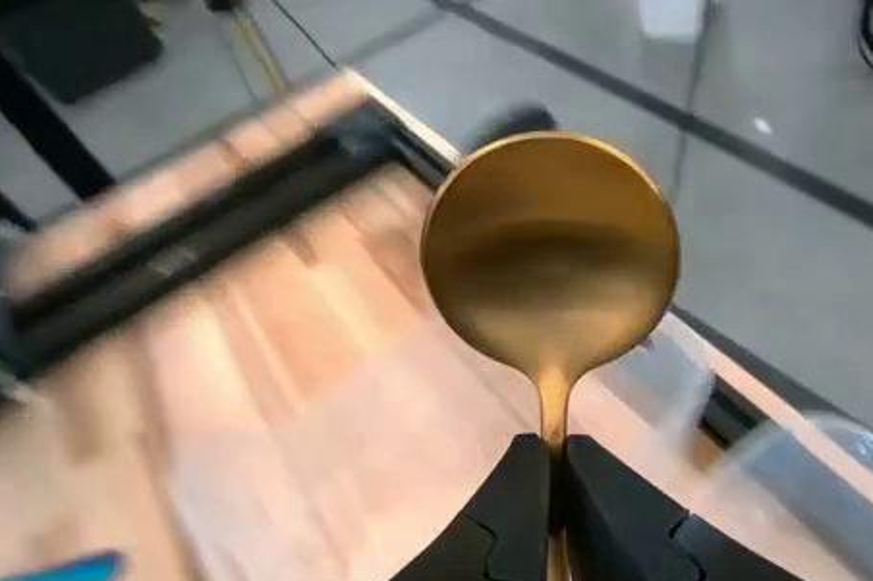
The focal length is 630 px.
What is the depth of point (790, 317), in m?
1.307
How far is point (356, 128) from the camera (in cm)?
49.1
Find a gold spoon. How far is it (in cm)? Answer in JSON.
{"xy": [549, 238], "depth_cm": 10.3}
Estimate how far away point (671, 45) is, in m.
2.020
